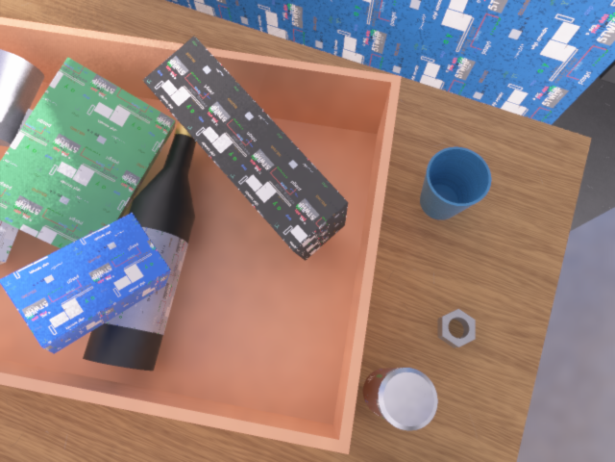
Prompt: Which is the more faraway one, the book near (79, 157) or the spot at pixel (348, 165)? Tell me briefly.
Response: Probably the spot at pixel (348, 165).

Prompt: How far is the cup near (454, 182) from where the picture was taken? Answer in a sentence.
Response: The cup near (454, 182) sits about 58.3 centimetres away.

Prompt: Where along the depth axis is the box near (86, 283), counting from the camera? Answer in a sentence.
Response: The camera is 40.5 centimetres from the box near (86, 283).

